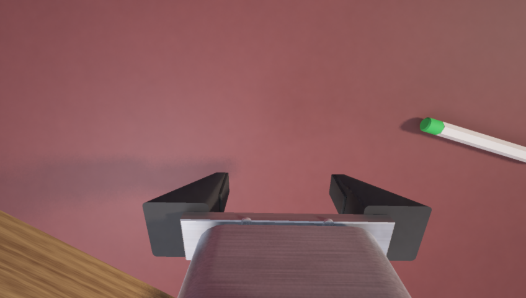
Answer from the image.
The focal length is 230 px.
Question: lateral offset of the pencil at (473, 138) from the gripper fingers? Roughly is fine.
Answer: right: 146 millimetres

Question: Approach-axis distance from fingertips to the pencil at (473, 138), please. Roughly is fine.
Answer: 36 millimetres

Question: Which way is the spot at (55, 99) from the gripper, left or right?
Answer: left

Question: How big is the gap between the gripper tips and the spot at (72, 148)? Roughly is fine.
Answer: 192 millimetres

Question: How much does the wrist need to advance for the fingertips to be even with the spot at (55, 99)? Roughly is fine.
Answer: 62 millimetres

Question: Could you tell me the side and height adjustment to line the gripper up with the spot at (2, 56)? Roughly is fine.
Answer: left: 214 millimetres / up: 75 millimetres

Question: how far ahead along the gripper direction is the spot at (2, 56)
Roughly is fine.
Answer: 63 millimetres

